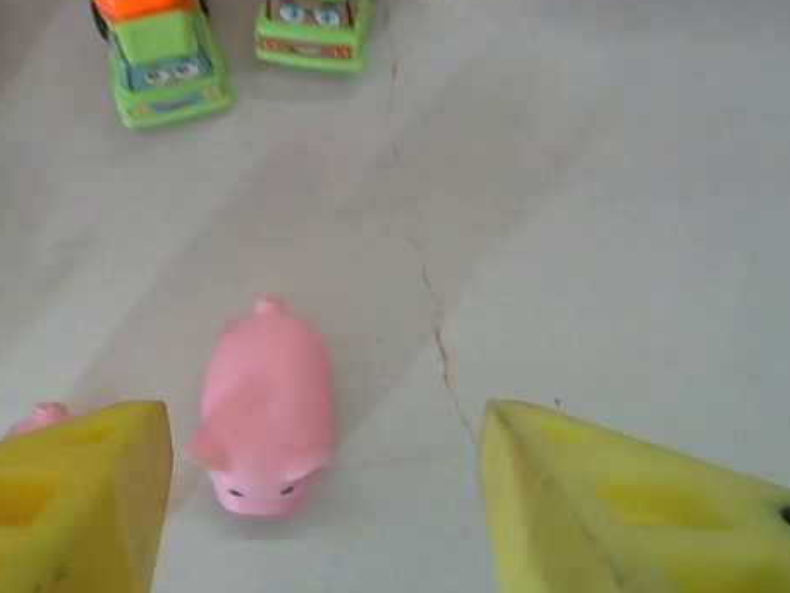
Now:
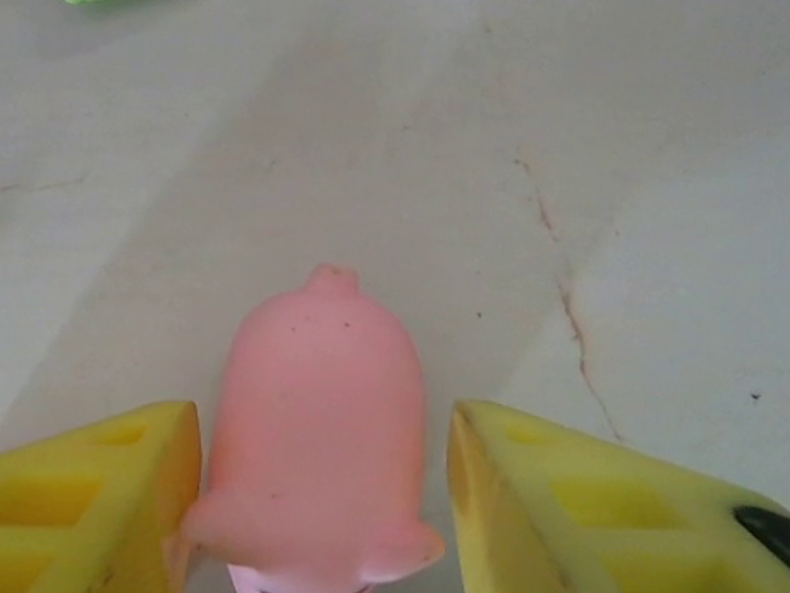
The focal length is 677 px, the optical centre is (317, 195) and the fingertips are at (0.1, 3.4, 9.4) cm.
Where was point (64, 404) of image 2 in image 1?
[109, 384]
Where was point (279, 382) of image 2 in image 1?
[236, 361]
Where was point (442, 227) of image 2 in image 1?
[358, 280]
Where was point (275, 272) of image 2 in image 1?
[248, 303]
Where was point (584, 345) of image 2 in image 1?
[447, 363]
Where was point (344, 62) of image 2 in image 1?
[300, 170]
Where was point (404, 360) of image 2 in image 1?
[310, 356]
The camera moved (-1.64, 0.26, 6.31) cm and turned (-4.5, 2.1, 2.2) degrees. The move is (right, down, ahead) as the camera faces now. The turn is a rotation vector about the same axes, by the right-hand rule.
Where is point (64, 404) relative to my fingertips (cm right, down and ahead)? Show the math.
In image 1: (109, 384)
Lens distortion: small
With the camera's turn undone = (109, 384) rotated by (4.5, -2.1, -2.2) degrees = (92, 338)
Shift in y = 338 - 404 = -66 px
Pixels from centre = 338 - 195 = 143 px
Depth = (focal length · move down - pixels from centre · move ahead) / shift = (677 · 0.26 - 143 · 6.31) / (-66) = (176.02 - 902.33) / (-66) = -726.31 / (-66) = 11.0 cm
Right of the camera = (x - centre x) · depth / focal length = (64 - 317) · 11.0 / 677 = -4.1 cm
Down from the camera = (y - centre y) · depth / focal length = (404 - 195) · 11.0 / 677 = 3.4 cm
From the fingertips = (right, down, depth) - fingertips = (-4.1, 3.4, 11.0) - (0.1, 3.4, 9.4) = (-4.2, 0.0, 1.6) cm
Would the fingertips close on that exact spot? maybe
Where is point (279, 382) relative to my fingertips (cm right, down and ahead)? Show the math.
In image 1: (236, 361)
Lens distortion: small
With the camera's turn undone = (236, 361) rotated by (4.5, -2.1, -2.2) degrees = (218, 310)
Shift in y = 310 - 382 = -72 px
Pixels from centre = 310 - 195 = 115 px
Depth = (focal length · move down - pixels from centre · move ahead) / shift = (677 · 0.26 - 115 · 6.31) / (-72) = (176.02 - 725.65) / (-72) = -549.63 / (-72) = 7.6 cm
Right of the camera = (x - centre x) · depth / focal length = (279 - 317) · 7.6 / 677 = -0.4 cm
Down from the camera = (y - centre y) · depth / focal length = (382 - 195) · 7.6 / 677 = 2.1 cm
From the fingertips = (right, down, depth) - fingertips = (-0.4, 2.1, 7.6) - (0.1, 3.4, 9.4) = (-0.5, -1.3, -1.8) cm
Would the fingertips close on that exact spot? no
